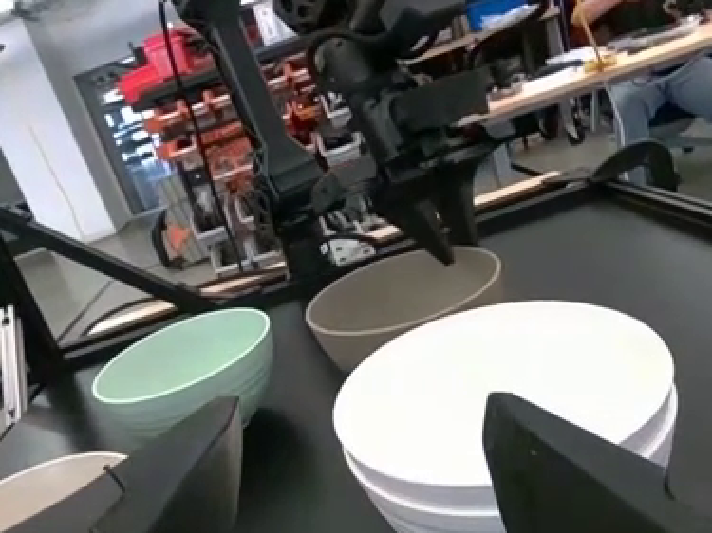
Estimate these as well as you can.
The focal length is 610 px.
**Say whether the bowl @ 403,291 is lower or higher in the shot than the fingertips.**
higher

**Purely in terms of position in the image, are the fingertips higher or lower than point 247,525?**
higher

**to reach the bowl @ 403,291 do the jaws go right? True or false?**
true

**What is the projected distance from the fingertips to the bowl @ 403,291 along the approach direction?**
0.383 metres

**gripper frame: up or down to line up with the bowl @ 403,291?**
down

